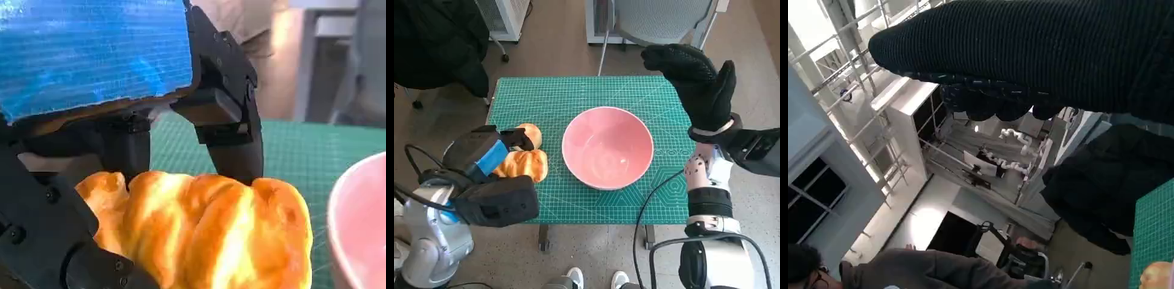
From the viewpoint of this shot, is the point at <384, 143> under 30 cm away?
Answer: no
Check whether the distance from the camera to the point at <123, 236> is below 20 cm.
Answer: yes
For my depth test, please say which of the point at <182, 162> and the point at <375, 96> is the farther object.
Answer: point at <375, 96>
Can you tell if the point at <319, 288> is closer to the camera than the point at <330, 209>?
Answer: no
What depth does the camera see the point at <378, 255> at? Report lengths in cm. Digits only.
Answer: 27.0
